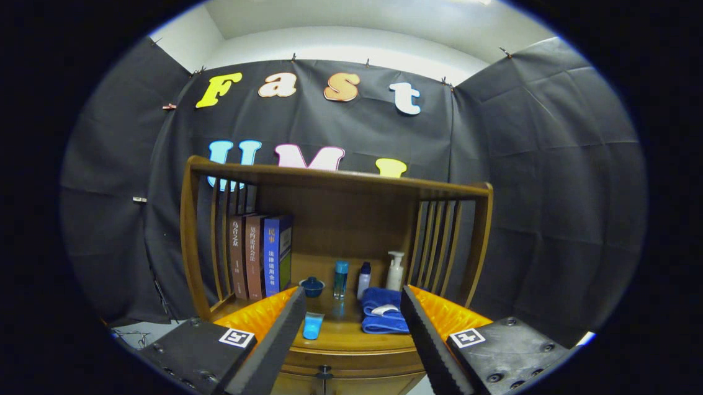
the dark blue lidded cup @ [312, 286] range from camera: 511 millimetres.
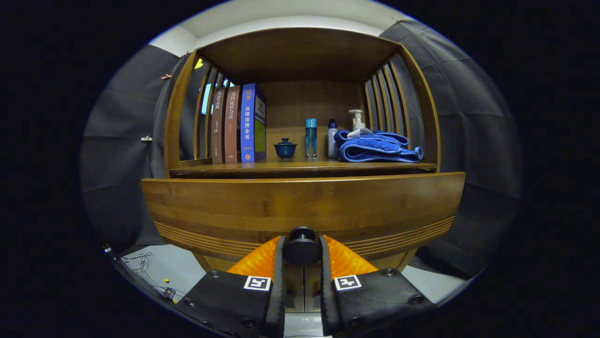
the pump bottle @ [356, 119] range from camera: 454 millimetres.
